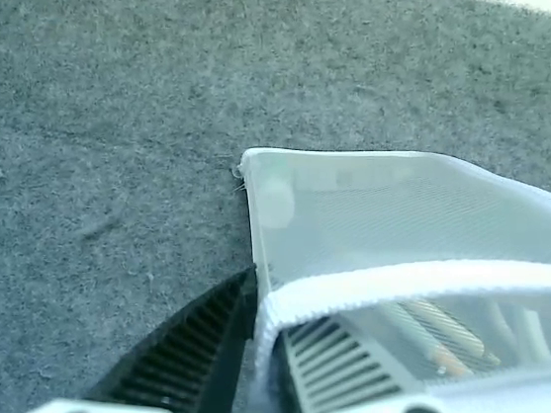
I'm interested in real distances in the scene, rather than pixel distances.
1. What's the distance between the point at [329, 188] and the point at [150, 169]?
4.7 inches
2. Where along the depth axis is the point at [51, 355], counting from the camera?
11.1 inches
3. If I drew a straight line from the point at [276, 345] to the point at [306, 297], how long would it be?
0.5 inches
4. the depth at the point at [276, 345]?
4.3 inches
5. Range to the point at [357, 359]?
3.7 inches
6. Estimate how far the point at [51, 355] lies from the point at [304, 88] in the physical scene.
9.4 inches
7. Report the depth value at the point at [306, 297].
4.3 inches
8. Depth reading at the point at [304, 88]?
12.0 inches
